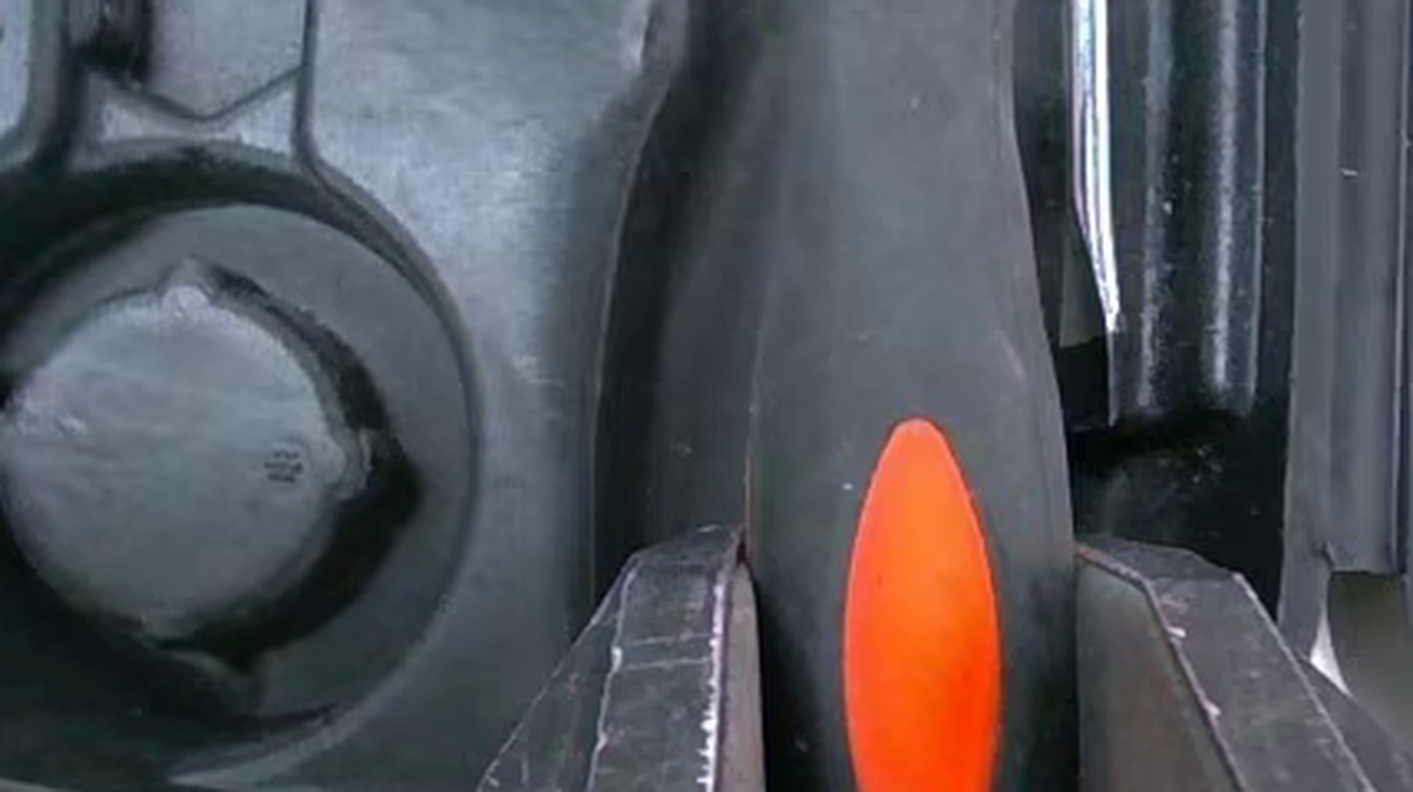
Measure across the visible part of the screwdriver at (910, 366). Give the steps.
Physical size ≈ 2.0 cm
Edge pixels: (758, 369), (1052, 365)
Size in the image = √((1052 − 758)² + (369 − 365)²) = 294 px
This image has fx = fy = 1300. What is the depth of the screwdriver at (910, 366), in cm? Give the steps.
Depth = focal length × physical size ÷ size in the image = 1300 × 2.0 ÷ 294 = 8.8 cm
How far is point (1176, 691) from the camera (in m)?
0.070
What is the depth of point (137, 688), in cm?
11.8
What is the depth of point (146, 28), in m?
0.122
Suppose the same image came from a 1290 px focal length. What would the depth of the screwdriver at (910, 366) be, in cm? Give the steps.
Depth = focal length × physical size ÷ size in the image = 1290 × 2.0 ÷ 294 = 8.8 cm
